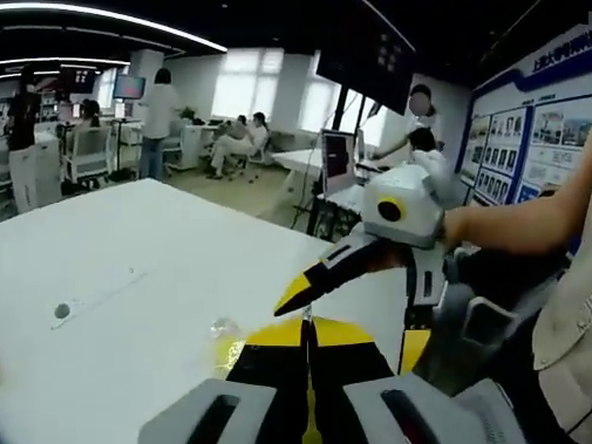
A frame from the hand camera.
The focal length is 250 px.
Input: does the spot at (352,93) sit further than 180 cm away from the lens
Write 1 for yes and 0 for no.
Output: 1
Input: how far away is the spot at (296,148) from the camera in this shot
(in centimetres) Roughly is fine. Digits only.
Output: 473
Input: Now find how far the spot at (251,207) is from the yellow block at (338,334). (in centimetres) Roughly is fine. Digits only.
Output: 299
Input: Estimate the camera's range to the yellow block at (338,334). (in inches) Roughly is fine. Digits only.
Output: 3
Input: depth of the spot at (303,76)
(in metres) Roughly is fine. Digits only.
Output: 4.39
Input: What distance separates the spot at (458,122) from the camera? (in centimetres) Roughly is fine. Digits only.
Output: 347
